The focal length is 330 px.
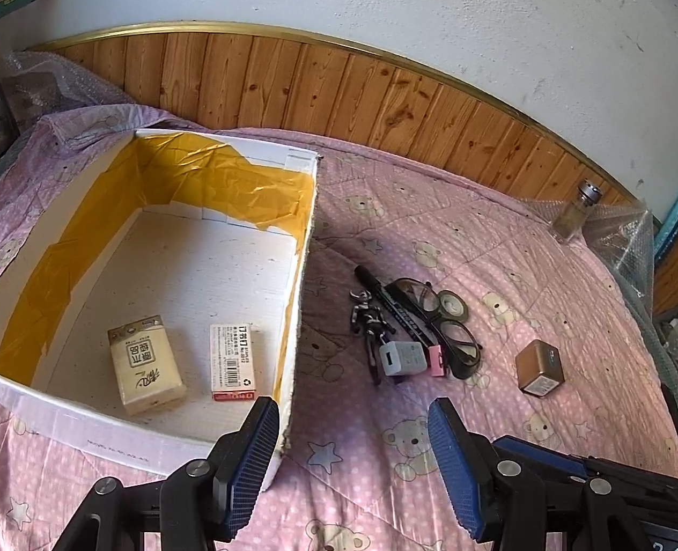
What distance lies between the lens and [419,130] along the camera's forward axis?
0.64 m

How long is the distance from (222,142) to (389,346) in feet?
0.92

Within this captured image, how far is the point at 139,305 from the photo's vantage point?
289 mm

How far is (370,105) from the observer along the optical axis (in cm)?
60.4

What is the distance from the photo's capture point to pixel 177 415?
0.23 meters

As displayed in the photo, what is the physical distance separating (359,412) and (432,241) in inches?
12.28

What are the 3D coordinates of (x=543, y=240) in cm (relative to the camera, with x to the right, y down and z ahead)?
(49.0, -10.0, 68.5)

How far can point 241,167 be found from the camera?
35.1 centimetres

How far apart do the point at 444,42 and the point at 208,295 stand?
0.61 m

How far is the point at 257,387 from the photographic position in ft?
0.86

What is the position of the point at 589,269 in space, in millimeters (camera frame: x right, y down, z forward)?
(645, -38, 677)

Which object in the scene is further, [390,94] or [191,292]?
[390,94]

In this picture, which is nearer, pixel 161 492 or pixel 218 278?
pixel 161 492

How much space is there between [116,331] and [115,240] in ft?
0.48

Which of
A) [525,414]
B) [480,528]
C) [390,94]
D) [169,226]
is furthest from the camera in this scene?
[390,94]

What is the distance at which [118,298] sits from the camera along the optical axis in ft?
0.94

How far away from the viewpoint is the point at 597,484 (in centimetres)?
5.2

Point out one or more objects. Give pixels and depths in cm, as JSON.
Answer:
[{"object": "brown tin", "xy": [540, 369], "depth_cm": 31.7}, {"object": "tissue pack", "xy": [145, 365], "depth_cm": 22.5}, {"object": "staple box", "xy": [236, 361], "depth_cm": 26.3}, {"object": "pink quilt", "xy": [353, 517], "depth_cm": 20.6}]
